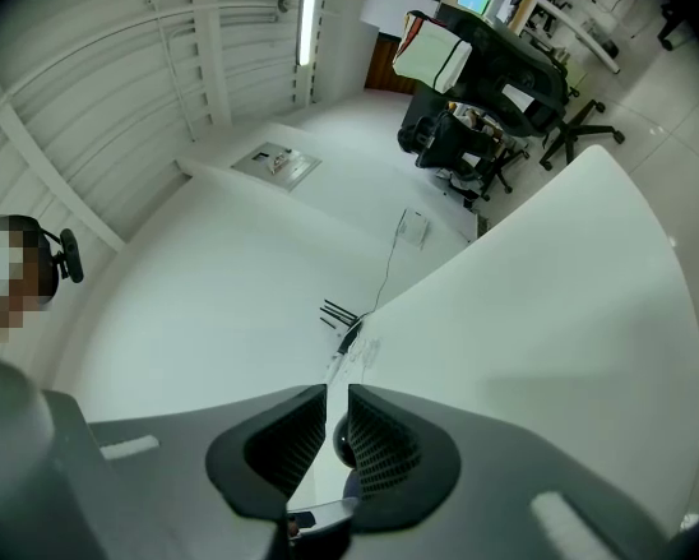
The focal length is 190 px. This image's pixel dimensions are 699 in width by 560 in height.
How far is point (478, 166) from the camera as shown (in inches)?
53.65

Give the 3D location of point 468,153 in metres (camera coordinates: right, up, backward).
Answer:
(0.982, 1.042, -1.312)

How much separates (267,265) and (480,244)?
1.189 meters

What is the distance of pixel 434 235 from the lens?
53.09 inches

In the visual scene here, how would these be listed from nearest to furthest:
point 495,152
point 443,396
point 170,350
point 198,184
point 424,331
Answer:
point 443,396 < point 424,331 < point 170,350 < point 495,152 < point 198,184

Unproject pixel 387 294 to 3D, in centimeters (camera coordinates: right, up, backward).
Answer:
(21.7, -8.0, -110.4)

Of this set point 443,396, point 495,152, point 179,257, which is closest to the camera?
point 443,396

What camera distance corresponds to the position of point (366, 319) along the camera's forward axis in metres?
0.910

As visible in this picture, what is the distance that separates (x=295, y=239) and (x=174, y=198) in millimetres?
1238

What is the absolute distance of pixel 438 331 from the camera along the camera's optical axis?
304 mm

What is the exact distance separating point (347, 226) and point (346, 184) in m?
0.405

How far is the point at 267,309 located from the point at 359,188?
3.525 ft

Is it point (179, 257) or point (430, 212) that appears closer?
point (179, 257)

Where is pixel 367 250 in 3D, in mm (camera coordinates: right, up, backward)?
(123, 196, -1282)

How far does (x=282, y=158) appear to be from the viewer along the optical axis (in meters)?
1.373

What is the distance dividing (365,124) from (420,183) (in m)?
1.535

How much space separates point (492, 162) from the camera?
1.320m

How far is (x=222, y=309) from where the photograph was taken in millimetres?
1035

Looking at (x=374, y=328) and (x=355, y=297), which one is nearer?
(x=374, y=328)

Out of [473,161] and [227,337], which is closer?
[227,337]

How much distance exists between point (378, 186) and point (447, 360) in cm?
146.8

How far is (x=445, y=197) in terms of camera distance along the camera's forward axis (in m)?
1.613

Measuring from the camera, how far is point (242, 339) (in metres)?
0.995
